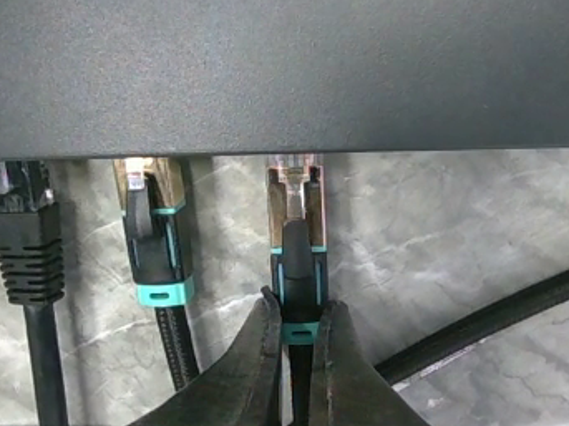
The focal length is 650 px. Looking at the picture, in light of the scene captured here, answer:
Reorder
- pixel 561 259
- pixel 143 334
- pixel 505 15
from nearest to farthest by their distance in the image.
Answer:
pixel 505 15, pixel 561 259, pixel 143 334

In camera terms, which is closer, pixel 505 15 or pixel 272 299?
pixel 505 15

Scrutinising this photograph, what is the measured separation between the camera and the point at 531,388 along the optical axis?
14.9cm

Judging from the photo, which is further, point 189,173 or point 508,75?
point 189,173

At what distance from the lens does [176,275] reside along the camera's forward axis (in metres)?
0.14

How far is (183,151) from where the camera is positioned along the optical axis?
124 mm

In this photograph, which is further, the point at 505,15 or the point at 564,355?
the point at 564,355

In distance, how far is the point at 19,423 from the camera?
0.17m

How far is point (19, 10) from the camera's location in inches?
4.76

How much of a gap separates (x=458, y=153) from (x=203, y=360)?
0.257 ft

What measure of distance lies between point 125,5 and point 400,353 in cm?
9.5

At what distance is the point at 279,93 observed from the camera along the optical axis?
119 millimetres

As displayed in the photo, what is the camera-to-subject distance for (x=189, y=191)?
150 millimetres

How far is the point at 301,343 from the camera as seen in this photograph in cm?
13.1

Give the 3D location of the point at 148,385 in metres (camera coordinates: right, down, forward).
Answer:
(-0.034, 0.043, 0.165)

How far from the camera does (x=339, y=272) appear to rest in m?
0.15

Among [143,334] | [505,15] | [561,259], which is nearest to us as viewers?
[505,15]

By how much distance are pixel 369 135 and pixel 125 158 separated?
46mm

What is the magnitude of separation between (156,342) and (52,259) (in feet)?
0.10

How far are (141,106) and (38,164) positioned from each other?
0.04 meters

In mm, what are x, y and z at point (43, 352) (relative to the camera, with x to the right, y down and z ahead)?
(-56, 33, 156)

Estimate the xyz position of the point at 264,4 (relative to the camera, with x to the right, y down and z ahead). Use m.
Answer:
(-0.003, -0.036, 0.115)
